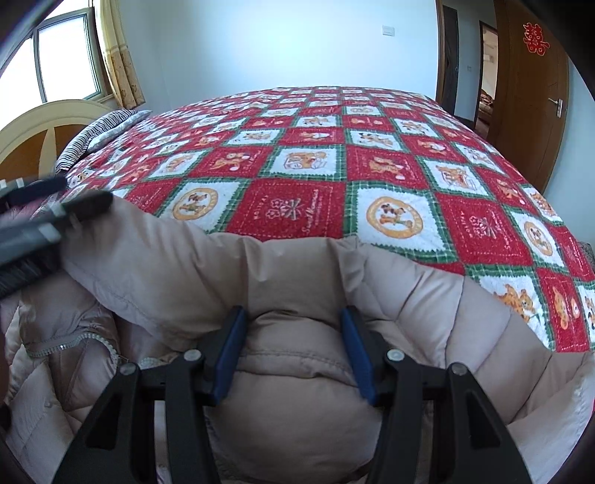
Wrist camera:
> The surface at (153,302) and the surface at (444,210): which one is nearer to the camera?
the surface at (153,302)
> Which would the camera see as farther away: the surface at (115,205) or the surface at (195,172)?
the surface at (195,172)
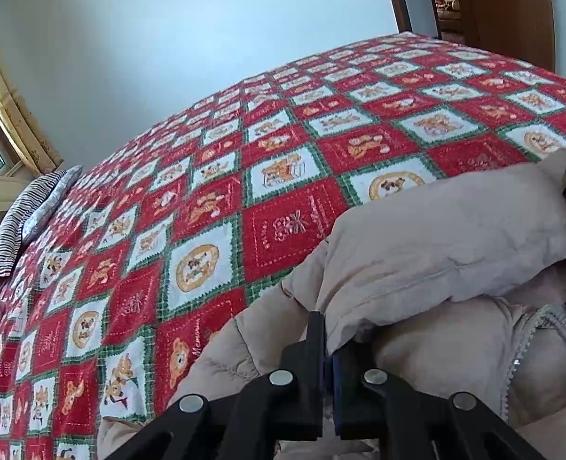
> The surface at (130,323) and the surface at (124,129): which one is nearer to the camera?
the surface at (130,323)
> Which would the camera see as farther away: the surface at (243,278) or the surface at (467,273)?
the surface at (243,278)
